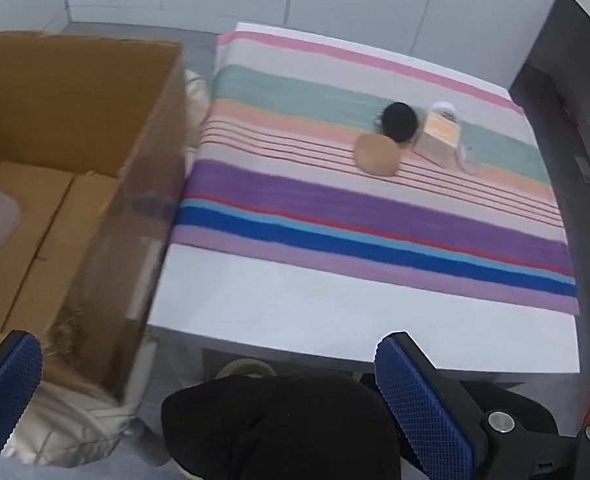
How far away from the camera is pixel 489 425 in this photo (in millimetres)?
74

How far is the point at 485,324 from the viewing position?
0.427 m

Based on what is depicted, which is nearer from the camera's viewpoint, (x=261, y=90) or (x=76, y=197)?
(x=76, y=197)

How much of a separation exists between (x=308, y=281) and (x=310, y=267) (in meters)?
0.016

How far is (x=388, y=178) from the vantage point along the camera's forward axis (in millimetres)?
502

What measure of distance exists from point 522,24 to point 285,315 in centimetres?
136.8

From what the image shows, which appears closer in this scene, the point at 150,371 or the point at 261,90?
the point at 150,371

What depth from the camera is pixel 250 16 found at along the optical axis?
4.172ft

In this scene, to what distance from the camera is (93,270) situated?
20.9cm

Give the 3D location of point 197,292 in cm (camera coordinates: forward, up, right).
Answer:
(38.3, -5.2, -9.5)

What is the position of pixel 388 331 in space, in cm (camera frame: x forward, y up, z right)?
(40.1, -9.4, 9.9)

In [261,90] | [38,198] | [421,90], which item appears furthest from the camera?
[421,90]

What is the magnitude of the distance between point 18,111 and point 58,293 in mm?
226

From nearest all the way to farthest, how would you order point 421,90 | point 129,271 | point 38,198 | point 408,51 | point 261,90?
1. point 129,271
2. point 38,198
3. point 261,90
4. point 421,90
5. point 408,51

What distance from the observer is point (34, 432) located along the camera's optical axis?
0.783ft

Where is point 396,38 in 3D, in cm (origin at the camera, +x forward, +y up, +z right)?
(126.9, 69.7, 39.3)

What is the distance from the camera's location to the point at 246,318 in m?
0.381

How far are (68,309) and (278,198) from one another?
0.300m

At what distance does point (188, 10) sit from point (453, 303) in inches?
52.98

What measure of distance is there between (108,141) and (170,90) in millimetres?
173

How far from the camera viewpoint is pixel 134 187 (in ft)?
0.820

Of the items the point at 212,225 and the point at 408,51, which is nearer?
the point at 212,225

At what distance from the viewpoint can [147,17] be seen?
1.289 m
